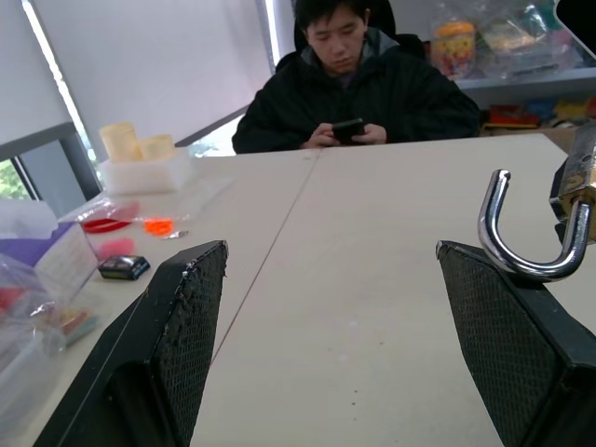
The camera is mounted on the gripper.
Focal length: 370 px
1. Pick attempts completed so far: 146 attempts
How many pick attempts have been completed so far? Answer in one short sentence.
So far, 146 attempts have been completed.
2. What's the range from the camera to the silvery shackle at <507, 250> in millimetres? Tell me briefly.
About 74 millimetres from the camera.
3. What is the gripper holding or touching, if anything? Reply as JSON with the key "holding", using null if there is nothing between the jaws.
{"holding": null}
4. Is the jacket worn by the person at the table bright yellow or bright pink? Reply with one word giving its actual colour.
Black
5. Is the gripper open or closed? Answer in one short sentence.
The gripper is open.
